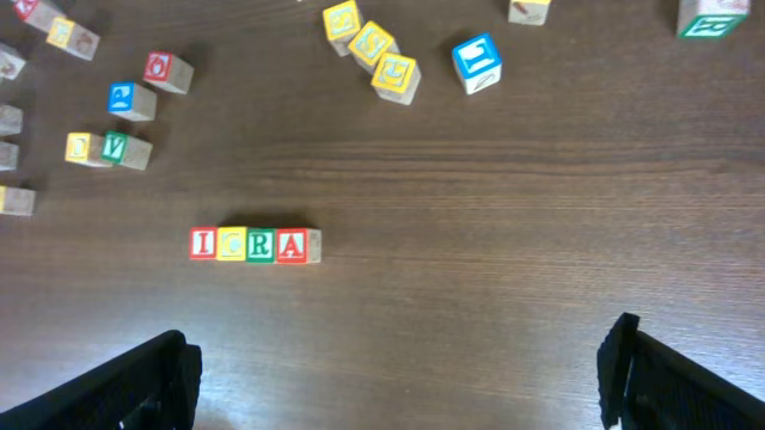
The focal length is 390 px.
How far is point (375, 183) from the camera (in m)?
0.355
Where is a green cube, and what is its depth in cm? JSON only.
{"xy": [261, 252], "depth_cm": 34.4}
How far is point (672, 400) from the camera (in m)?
0.070
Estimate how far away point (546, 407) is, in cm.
30.3
